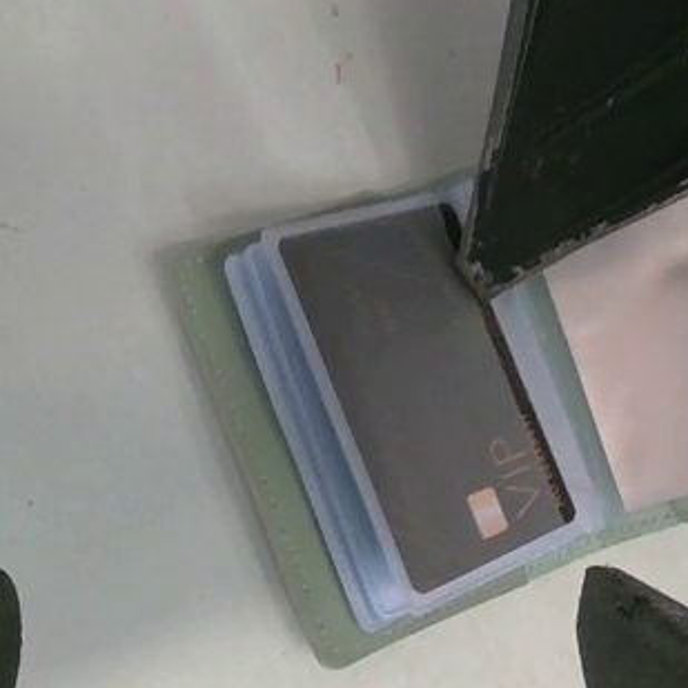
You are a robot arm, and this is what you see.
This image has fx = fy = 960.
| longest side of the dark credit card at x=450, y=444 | 86 mm |
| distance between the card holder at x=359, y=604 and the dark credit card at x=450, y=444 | 43 mm |
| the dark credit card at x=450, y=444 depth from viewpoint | 227 mm |
